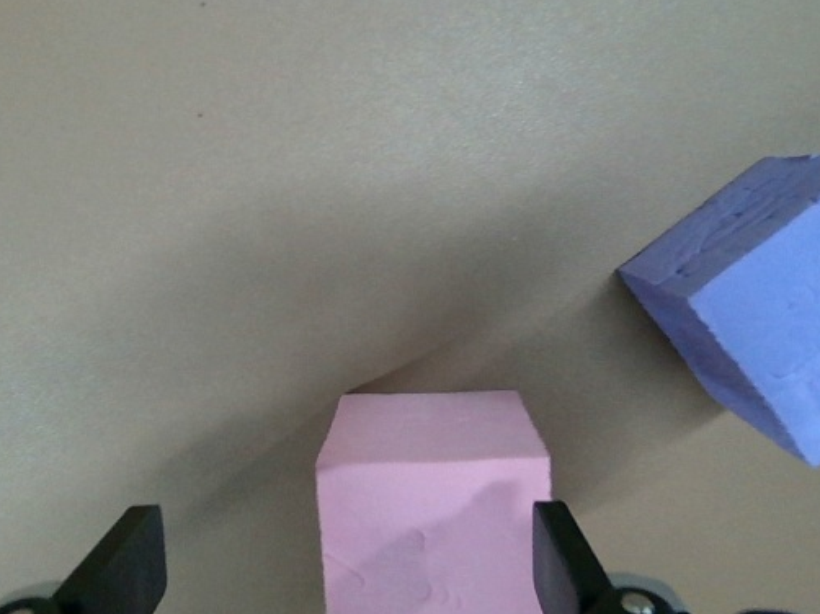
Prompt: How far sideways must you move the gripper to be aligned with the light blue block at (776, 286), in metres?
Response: About 0.107m to the right, I think.

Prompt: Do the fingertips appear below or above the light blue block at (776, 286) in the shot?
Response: In the shot, the fingertips are below the light blue block at (776, 286).

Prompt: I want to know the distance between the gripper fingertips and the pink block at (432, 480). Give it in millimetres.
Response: I'd put it at 23mm.

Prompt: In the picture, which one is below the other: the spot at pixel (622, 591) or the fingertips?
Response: In the picture, the spot at pixel (622, 591) is below the fingertips.

